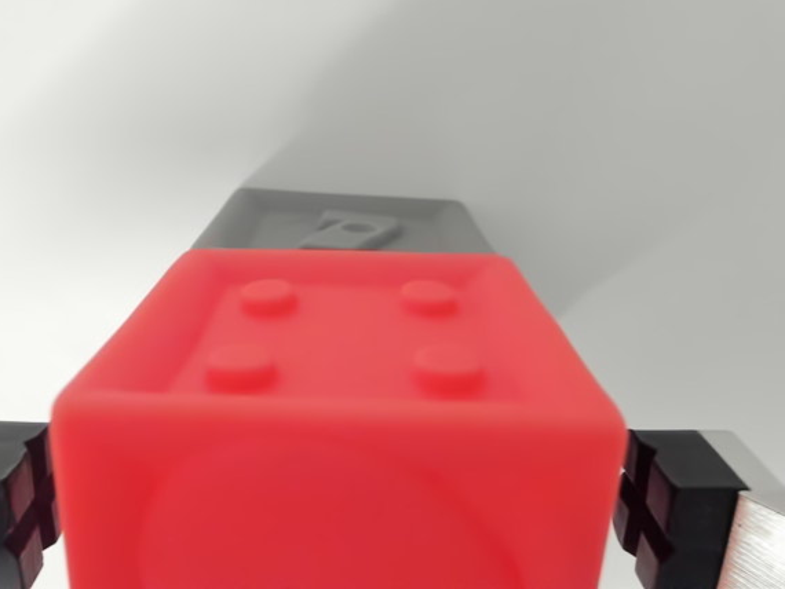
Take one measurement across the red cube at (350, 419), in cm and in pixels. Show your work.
True size ~ 5.3 cm
Edge pixels: (53, 419), (620, 419)
Size in pixels = 620 - 53 = 567 px
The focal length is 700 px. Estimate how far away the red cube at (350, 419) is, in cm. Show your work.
Depth = focal length * true size / size in pixels = 700 * 5.3 / 567 = 6.5 cm
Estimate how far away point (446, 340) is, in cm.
8.2
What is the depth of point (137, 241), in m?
0.170
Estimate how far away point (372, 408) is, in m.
0.066
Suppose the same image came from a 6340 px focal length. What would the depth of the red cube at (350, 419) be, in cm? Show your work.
Depth = focal length * true size / size in pixels = 6340 * 5.3 / 567 = 59.3 cm
